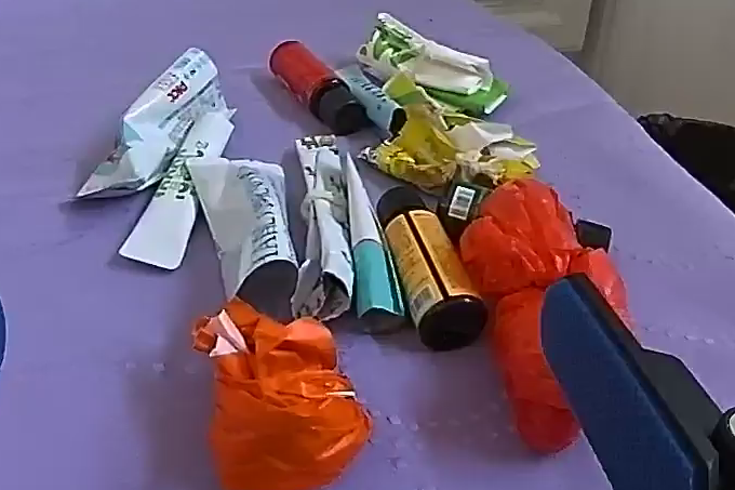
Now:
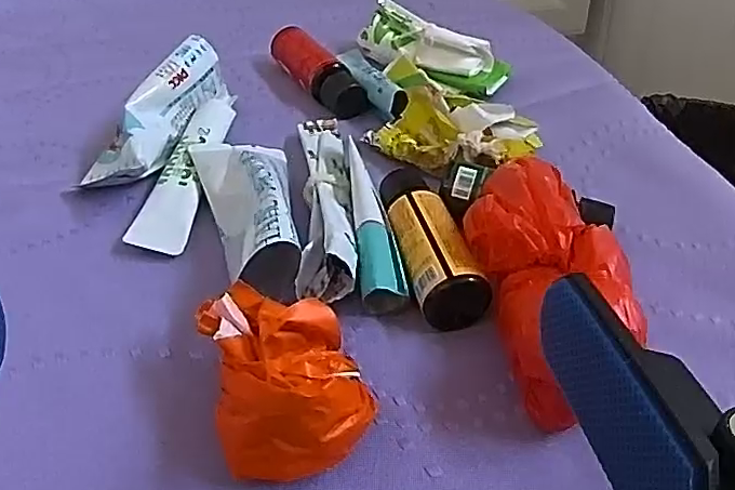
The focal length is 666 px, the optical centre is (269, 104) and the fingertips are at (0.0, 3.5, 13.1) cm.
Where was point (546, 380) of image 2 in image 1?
[539, 396]
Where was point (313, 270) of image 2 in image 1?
[310, 288]
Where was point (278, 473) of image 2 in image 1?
out of view
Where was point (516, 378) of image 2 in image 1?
[509, 397]
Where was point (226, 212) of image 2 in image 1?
[223, 227]
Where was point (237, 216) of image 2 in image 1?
[234, 232]
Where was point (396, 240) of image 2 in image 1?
[392, 259]
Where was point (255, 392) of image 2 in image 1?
[250, 410]
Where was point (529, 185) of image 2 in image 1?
[526, 206]
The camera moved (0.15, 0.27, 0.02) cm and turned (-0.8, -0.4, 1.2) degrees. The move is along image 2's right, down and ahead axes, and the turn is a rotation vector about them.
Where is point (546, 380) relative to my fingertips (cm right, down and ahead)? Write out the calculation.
In image 1: (539, 396)
Lens distortion: too large to triangulate
Depth ~ 16.1 cm
Right of the camera ~ 7.7 cm
Down from the camera ~ 7.6 cm
From the fingertips = (right, down, depth) - fingertips = (7.7, 7.6, 16.1) - (0.0, 3.5, 13.1) = (7.7, 4.1, 3.0) cm
Would closing now pinch that exact spot? no
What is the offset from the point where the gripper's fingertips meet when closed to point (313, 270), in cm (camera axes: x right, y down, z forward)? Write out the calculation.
In image 1: (310, 288)
Lens distortion: small
With the camera's turn undone = (310, 288) rotated by (0.8, 0.4, -1.2) degrees = (318, 277)
Disparity in y = 277 - 270 = 7 px, too small to triangulate
Depth ~ 20.9 cm
Right of the camera ~ 1.4 cm
Down from the camera ~ 5.4 cm
From the fingertips = (right, down, depth) - fingertips = (1.4, 5.4, 20.9) - (0.0, 3.5, 13.1) = (1.4, 1.9, 7.8) cm
Would closing now pinch that exact spot? no
